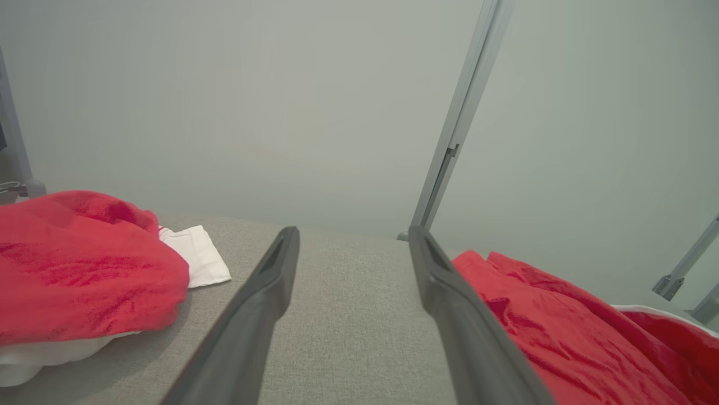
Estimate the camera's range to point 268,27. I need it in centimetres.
Approximately 55.9 centimetres.

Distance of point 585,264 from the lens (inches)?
Point 585,264 sits about 36.4 inches away.

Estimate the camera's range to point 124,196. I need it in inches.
I'd say 26.5 inches.

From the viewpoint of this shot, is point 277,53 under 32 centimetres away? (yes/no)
no

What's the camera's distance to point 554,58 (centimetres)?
Looks like 63.9 centimetres.

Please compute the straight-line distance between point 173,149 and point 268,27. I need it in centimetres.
35.2 centimetres or so.

